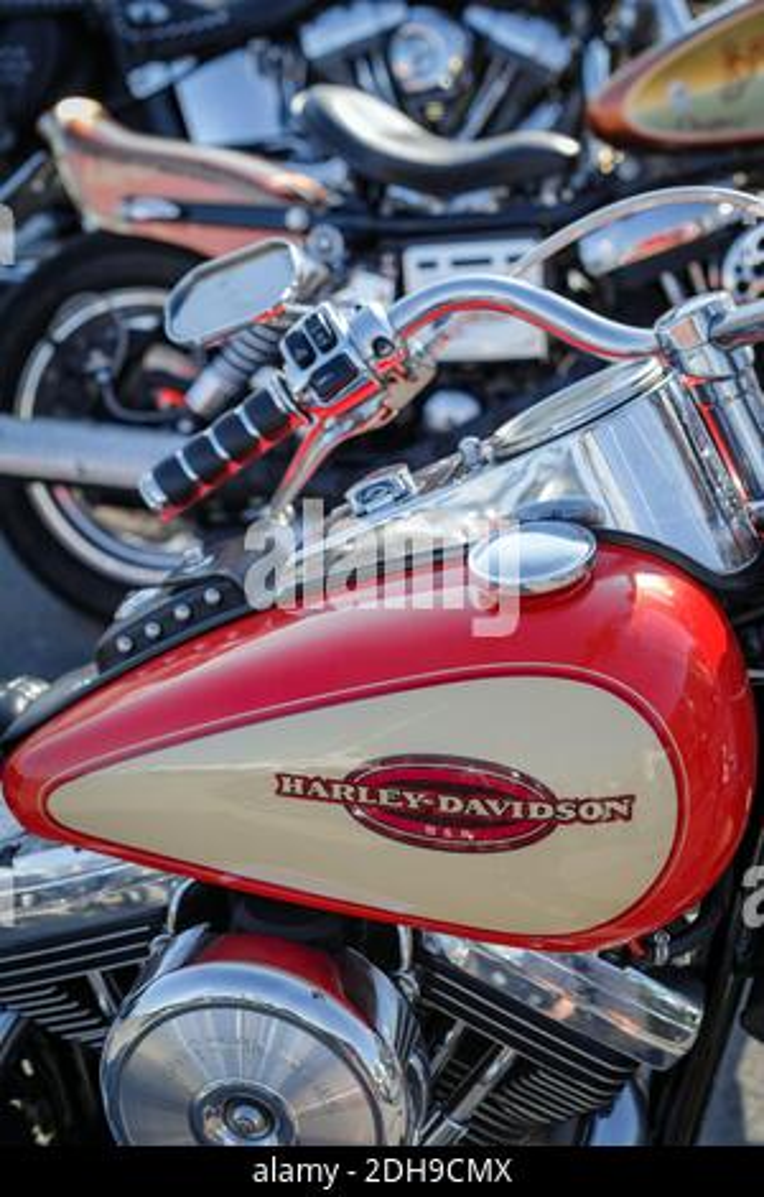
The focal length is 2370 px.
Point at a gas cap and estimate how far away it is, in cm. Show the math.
Position in the image: (533, 559)
Edges: (469, 569), (594, 548)
Apparent size = √((594 − 469)² + (569 − 548)²) = 127 px
True size ≈ 7.9 cm
Depth = focal length × true size ÷ apparent size = 2370 × 7.9 ÷ 127 = 147.4 cm
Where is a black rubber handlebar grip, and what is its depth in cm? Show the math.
Position in the image: (220, 452)
Edges: (146, 500), (291, 408)
Apparent size = √((291 − 146)² + (500 − 408)²) = 172 px
True size ≈ 11.2 cm
Depth = focal length × true size ÷ apparent size = 2370 × 11.2 ÷ 172 = 154.3 cm
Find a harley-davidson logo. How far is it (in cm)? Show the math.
Position in the image: (454, 803)
Edges: (276, 788), (630, 818)
Apparent size = √((630 − 276)² + (818 − 788)²) = 355 px
True size ≈ 22.5 cm
Depth = focal length × true size ÷ apparent size = 2370 × 22.5 ÷ 355 = 150.2 cm
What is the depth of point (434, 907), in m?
1.541
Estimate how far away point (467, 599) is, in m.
1.500
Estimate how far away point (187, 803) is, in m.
1.541
